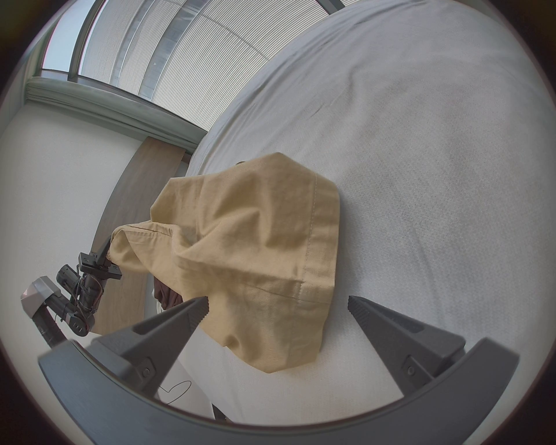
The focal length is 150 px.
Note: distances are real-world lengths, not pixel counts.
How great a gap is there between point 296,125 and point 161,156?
4.427 ft

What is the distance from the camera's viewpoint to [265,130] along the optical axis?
263 mm

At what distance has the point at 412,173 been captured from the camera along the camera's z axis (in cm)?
8.1

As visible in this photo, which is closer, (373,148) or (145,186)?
(373,148)

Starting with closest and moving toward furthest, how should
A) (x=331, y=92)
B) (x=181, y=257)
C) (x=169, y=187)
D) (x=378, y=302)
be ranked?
(x=378, y=302)
(x=181, y=257)
(x=331, y=92)
(x=169, y=187)

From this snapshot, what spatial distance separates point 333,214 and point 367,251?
36 millimetres

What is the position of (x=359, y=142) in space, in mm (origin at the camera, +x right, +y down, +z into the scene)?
(76, -74, 118)

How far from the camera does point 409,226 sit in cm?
7.8

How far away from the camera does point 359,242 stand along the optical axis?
0.101 m

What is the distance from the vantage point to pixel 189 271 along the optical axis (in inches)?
4.08

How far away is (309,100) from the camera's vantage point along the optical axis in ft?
0.625

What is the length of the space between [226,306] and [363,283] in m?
0.100

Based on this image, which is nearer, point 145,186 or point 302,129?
point 302,129

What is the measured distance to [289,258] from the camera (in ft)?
0.323

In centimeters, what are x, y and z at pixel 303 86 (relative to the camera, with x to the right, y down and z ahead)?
(4.9, -25.6, 22.0)

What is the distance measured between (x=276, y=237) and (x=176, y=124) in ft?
4.665

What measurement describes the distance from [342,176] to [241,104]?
56.6 cm

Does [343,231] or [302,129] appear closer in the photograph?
[343,231]

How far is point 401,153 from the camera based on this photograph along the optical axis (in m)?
0.089

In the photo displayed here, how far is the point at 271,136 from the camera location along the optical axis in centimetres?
23.8

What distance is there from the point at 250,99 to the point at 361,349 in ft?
2.160

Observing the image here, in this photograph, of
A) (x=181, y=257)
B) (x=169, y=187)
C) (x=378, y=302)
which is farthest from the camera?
(x=169, y=187)

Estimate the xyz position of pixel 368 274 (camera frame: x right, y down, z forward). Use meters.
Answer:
(0.063, 0.036, 0.091)
